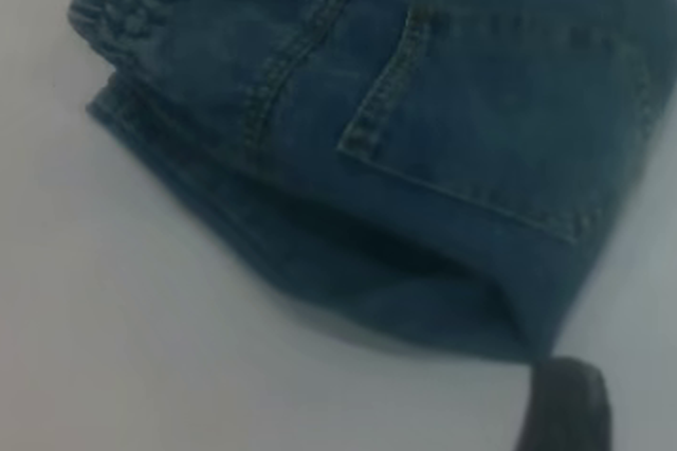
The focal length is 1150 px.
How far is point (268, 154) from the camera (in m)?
0.50
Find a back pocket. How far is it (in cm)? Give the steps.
Position in the image: (520, 116)
Opposite edges: (388, 61), (642, 156)
Size in the image = sqrt((642 - 388)^2 + (156 - 61)^2) = 271 px
Physical size ≈ 12.6 cm
Distance = focal length * physical size / size in the image = 1150 * 12.6 / 271 = 53.5 cm
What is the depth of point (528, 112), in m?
0.53
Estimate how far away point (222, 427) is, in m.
0.47
